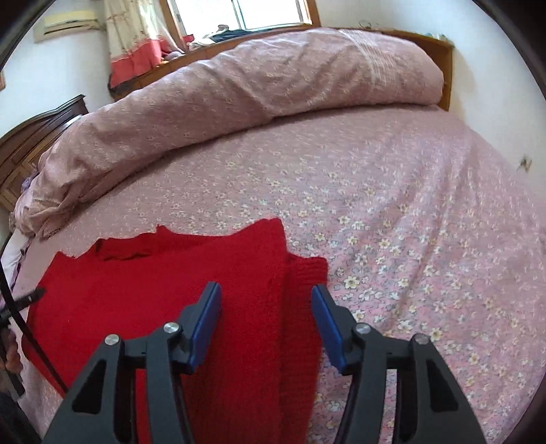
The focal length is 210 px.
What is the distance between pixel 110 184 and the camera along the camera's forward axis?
0.37m

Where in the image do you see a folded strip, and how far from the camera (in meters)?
(303, 283), 0.132 meters

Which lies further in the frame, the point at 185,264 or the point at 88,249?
the point at 88,249

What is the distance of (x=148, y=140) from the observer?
0.32 metres

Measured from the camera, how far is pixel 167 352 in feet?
0.19

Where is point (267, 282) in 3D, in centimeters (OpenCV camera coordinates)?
(0.2, 3.0, 12.9)

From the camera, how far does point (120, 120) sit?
0.29 meters

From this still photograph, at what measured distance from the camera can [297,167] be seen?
0.26 meters

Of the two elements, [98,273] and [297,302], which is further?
[98,273]

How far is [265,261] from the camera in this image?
14.7cm

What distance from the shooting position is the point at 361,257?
0.532 feet

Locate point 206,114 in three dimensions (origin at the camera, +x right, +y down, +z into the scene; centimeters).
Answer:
(-10.2, -21.1, 31.9)

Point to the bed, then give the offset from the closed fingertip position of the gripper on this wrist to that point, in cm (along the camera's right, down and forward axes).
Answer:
[409,204], offset (15.3, -6.7, 5.1)

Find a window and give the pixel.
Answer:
[259, 13]

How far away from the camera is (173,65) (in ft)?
4.59

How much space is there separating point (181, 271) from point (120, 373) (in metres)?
0.12

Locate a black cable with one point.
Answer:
(20,317)

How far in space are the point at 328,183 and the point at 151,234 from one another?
0.23 meters

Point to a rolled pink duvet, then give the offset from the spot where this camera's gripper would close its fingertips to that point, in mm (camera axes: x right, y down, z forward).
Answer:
(238, 95), offset (-45, -275, 174)

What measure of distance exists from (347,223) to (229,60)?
35.9 cm

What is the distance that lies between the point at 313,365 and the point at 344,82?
1.424ft

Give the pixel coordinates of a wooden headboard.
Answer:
(34, 143)
